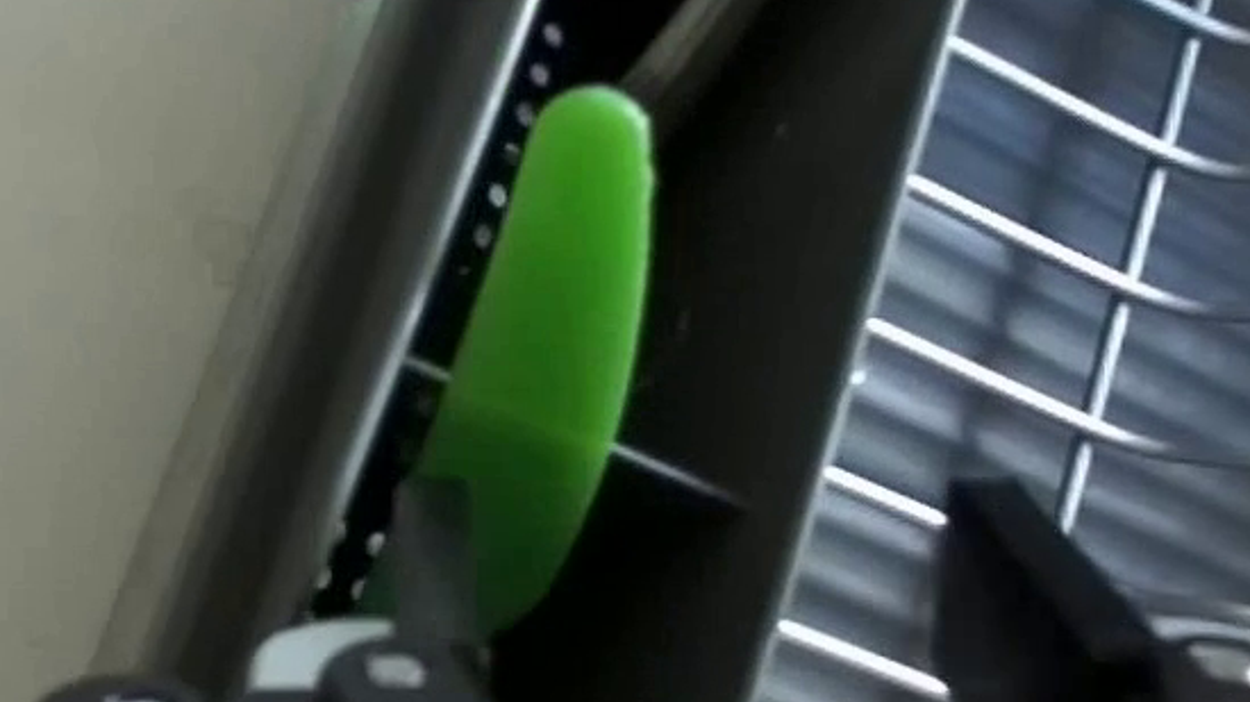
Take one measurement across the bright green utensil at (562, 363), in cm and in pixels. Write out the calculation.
Physical size ≈ 1.9 cm
Opposite edges: (464, 331), (630, 386)
Apparent size = √((630 − 464)² + (386 − 331)²) = 175 px
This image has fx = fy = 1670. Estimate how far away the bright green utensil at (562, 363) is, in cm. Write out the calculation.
Depth = focal length × physical size / apparent size = 1670 × 1.9 / 175 = 18.1 cm
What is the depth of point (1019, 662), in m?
0.148
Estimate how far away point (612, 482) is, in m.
0.199
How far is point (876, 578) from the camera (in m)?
0.324
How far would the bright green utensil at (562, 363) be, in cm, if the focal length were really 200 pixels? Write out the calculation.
Depth = focal length × physical size / apparent size = 200 × 1.9 / 175 = 2.2 cm
